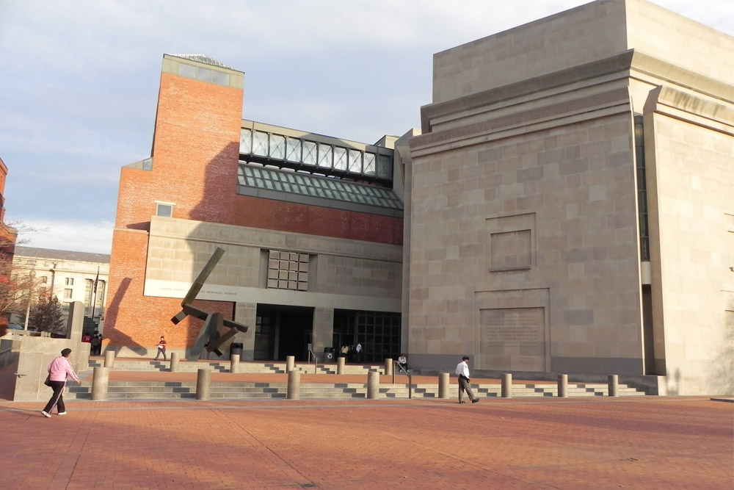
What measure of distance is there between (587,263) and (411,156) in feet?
41.4

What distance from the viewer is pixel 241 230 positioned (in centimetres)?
4247

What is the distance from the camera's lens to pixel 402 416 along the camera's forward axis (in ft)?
49.8

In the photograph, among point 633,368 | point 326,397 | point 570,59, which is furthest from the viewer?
point 570,59

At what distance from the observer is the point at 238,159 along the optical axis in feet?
157

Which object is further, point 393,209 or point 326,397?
point 393,209

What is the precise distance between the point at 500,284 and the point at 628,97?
1076 cm

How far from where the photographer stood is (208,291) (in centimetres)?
4053

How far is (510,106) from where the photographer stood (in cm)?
3388

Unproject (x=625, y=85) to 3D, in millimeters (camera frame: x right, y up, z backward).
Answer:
(12649, 7809, -29953)

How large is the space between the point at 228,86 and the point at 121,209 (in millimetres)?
11849

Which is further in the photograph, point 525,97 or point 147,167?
point 147,167

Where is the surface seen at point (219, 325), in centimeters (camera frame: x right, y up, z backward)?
(-829, -449, -3425)

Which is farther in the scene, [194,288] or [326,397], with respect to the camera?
[194,288]

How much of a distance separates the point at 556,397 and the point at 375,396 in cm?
727

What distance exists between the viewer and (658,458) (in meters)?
10.1

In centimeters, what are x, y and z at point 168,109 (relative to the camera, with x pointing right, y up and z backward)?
(-1380, 944, -4247)

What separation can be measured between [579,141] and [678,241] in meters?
6.55

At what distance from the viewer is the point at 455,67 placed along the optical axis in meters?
36.8

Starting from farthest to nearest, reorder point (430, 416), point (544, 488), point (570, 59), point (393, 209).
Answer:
point (393, 209), point (570, 59), point (430, 416), point (544, 488)

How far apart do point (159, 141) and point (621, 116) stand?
95.9 ft

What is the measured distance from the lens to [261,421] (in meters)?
13.1

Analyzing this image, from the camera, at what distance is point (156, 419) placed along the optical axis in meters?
13.1
